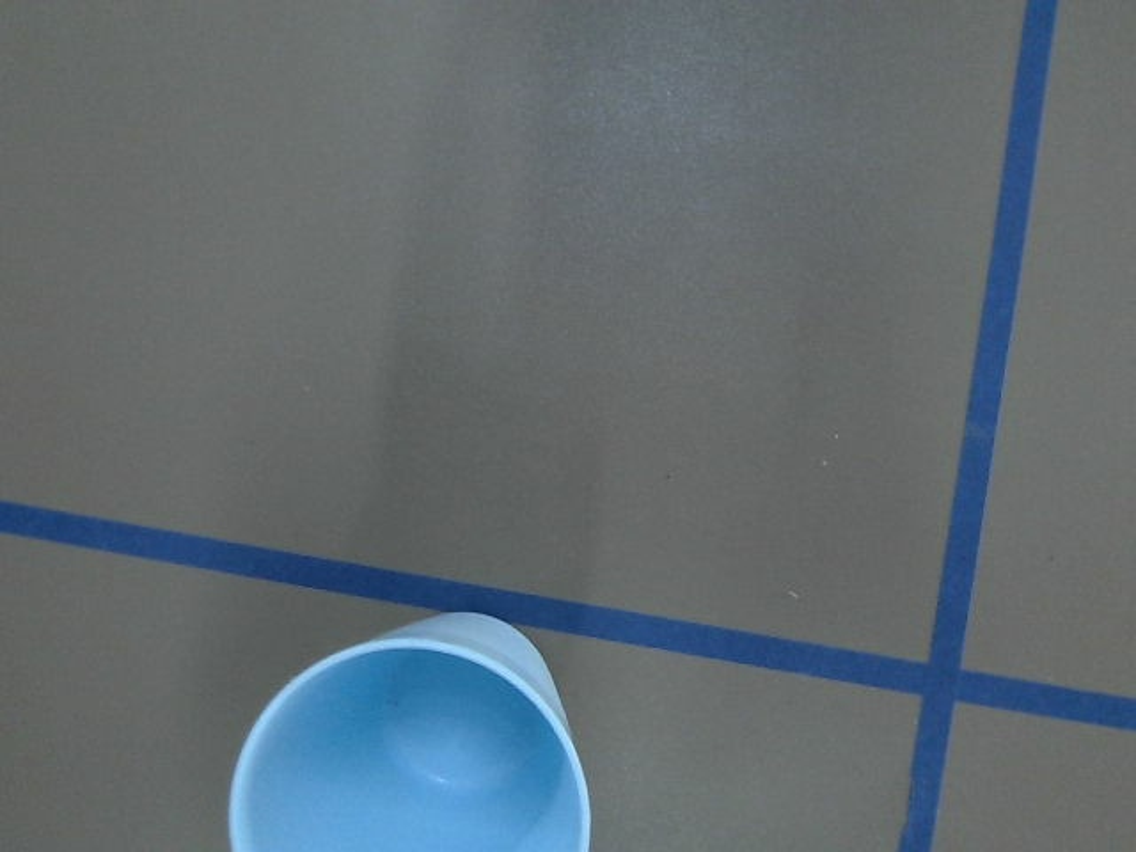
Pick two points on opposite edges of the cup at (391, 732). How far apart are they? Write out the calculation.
Actual size ≈ 6.8 cm
Opposite edges: (251, 732), (568, 732)
Size in the image = 568 − 251 = 317 px
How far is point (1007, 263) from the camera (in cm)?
25.6
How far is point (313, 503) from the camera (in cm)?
25.8
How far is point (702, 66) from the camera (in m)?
0.258
